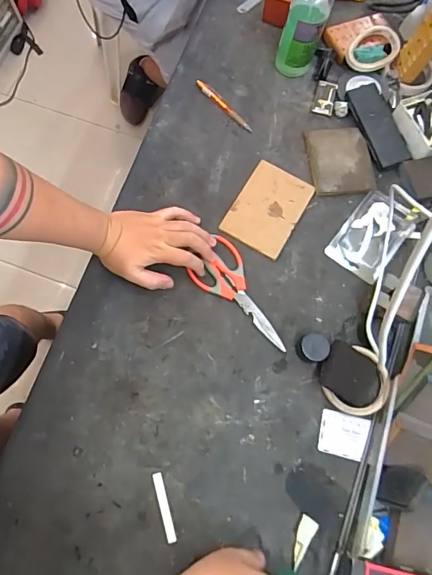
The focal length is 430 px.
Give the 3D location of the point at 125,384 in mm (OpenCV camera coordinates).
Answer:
(-131, 131, 630)

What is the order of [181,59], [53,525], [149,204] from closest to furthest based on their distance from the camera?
[53,525], [149,204], [181,59]

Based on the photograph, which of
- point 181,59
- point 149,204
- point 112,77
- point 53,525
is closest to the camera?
point 53,525

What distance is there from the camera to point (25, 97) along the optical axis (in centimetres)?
159.1

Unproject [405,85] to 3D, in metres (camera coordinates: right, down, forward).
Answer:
(0.342, -0.372, 0.749)

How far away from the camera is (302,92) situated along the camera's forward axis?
0.75 m

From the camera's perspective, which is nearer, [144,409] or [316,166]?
[144,409]

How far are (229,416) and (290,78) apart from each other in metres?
0.59

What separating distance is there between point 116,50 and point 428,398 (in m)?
1.49

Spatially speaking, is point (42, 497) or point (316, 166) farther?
point (316, 166)

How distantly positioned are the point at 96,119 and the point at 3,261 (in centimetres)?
64.3

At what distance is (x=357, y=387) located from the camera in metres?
0.63

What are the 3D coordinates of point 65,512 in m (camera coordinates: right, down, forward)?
(-0.198, 0.285, 0.595)

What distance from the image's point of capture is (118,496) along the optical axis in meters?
0.60

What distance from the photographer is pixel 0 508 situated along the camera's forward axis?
583 millimetres

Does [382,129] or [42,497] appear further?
[382,129]

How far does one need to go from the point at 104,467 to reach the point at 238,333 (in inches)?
10.11

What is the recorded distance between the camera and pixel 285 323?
66.0 centimetres

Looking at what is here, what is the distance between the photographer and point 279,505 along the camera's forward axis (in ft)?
2.00

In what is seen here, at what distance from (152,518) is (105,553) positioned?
0.07 m

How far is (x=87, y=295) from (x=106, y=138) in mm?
1150

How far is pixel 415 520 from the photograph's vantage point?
600 millimetres

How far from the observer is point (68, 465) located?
60.5 centimetres
